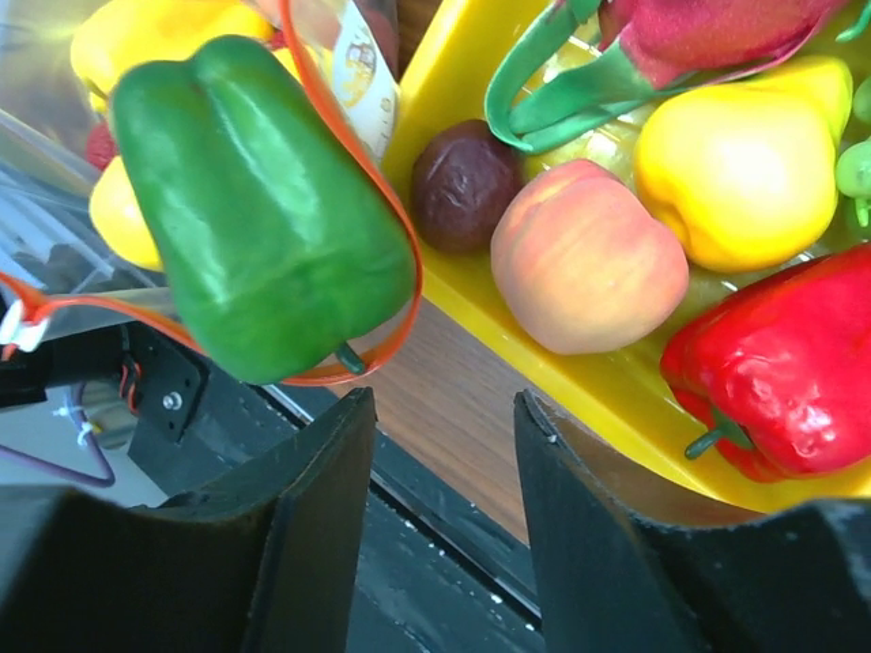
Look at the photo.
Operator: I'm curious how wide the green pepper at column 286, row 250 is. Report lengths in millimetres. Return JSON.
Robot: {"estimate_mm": 54}
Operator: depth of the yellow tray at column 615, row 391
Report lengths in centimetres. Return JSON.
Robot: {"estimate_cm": 23.1}
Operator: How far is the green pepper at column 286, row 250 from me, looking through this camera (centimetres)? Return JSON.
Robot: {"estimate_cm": 13.1}
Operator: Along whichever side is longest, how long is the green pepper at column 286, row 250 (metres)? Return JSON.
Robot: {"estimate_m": 0.082}
